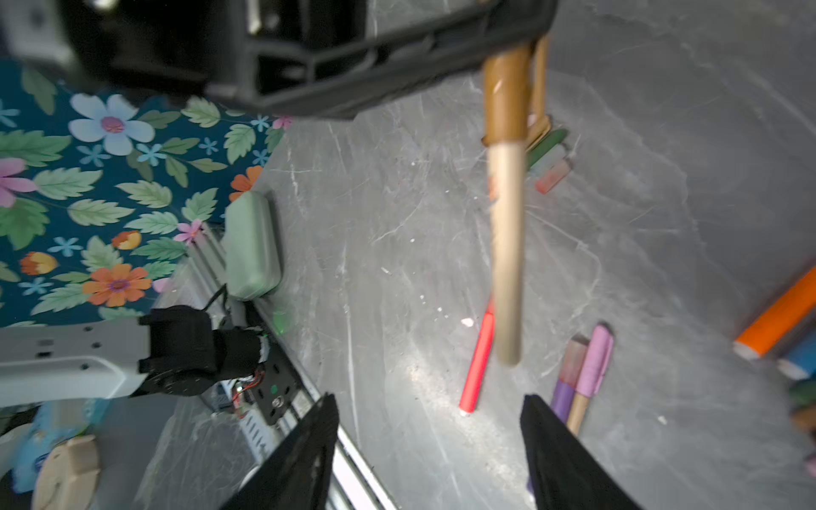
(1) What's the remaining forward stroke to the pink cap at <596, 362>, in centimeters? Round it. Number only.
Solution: 12
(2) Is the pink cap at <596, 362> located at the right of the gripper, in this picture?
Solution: Yes
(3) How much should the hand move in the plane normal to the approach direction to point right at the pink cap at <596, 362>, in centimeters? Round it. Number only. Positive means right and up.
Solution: (15, -11)
